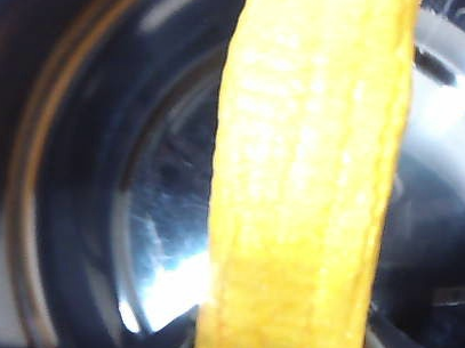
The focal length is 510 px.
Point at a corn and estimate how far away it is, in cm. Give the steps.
Pixel: (303, 218)
Endpoints: (210, 206), (383, 225)
Span in pixels = √((383 - 210)² + (225 - 206)²) = 174 px
Real span ≈ 3.4 cm
Depth = focal length · real span / span in pixels = 510 · 3.4 / 174 = 10.0 cm
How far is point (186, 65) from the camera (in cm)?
17.0
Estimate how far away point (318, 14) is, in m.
0.094
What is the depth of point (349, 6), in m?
0.094
